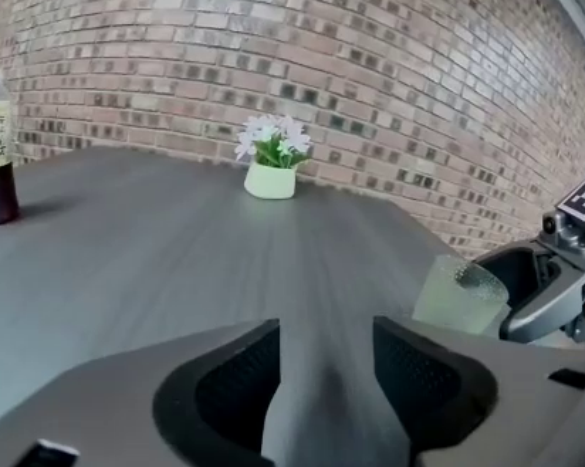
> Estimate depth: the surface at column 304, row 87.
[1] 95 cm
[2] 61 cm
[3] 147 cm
[2]
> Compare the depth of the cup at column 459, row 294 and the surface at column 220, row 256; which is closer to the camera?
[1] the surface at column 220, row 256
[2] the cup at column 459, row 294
[2]
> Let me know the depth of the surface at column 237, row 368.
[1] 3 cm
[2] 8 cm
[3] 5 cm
[2]
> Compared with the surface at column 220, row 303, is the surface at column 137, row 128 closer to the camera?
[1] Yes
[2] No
[2]
